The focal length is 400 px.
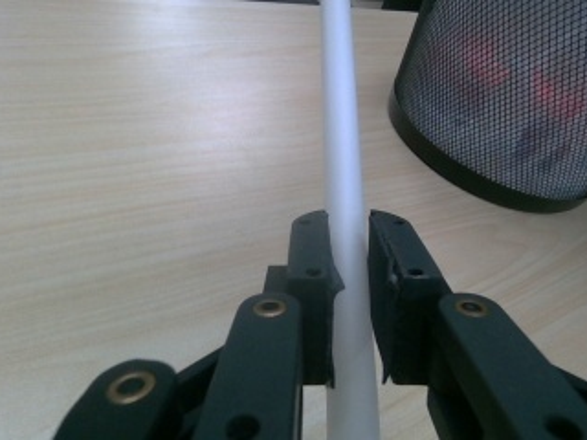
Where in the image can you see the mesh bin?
(547, 94)

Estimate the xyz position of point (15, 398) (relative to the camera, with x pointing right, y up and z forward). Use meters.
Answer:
(-0.100, -0.065, 0.147)

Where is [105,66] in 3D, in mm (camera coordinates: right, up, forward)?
(-135, 111, 292)

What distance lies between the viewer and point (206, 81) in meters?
0.308

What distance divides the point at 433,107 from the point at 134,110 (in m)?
0.206

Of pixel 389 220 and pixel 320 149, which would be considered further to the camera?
pixel 320 149

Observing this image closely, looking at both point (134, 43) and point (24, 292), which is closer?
point (24, 292)

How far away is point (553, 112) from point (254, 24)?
28.1 centimetres

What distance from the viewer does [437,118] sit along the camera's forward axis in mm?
281

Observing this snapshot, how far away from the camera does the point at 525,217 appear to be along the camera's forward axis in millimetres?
284

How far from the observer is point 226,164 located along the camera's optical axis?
252mm

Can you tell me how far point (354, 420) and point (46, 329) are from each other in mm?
140

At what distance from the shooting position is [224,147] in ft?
0.860

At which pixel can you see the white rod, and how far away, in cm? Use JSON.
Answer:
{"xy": [343, 184], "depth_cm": 11.1}

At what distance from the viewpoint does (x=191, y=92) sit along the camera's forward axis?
0.963 feet

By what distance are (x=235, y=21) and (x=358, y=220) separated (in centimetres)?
35.1

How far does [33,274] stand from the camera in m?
0.179

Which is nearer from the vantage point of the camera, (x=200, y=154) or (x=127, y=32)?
(x=200, y=154)

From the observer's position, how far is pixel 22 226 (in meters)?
0.193
